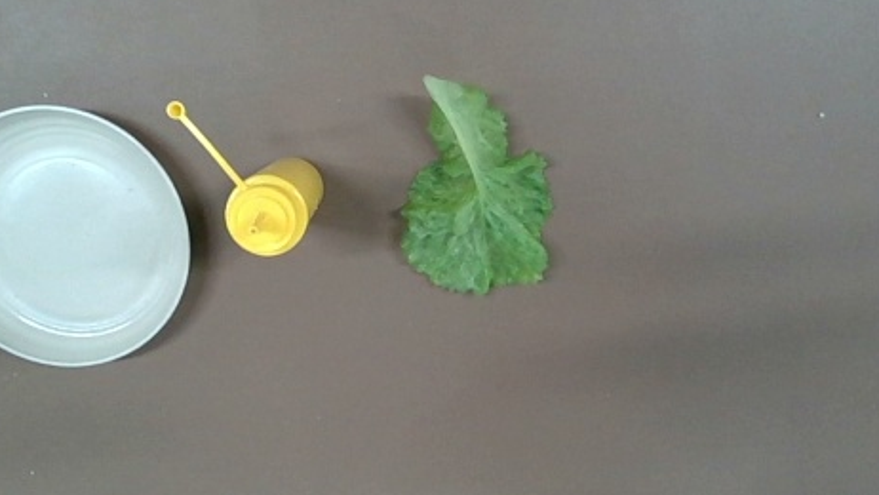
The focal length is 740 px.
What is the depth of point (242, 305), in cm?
58.5
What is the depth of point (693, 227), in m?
0.569
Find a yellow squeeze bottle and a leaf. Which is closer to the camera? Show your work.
Yellow squeeze bottle: at (273, 206), depth ≈ 41.6 cm
Leaf: at (480, 206), depth ≈ 54.3 cm
Comparison: 41.6 < 54.3
Closer to the camera: yellow squeeze bottle
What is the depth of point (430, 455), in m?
0.614
